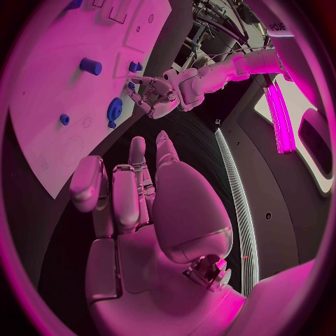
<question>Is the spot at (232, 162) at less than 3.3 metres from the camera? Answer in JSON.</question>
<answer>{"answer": true}</answer>
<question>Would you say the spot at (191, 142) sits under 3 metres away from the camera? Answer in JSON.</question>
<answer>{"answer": true}</answer>
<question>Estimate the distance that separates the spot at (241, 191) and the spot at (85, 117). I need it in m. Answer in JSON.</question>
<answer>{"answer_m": 2.10}</answer>
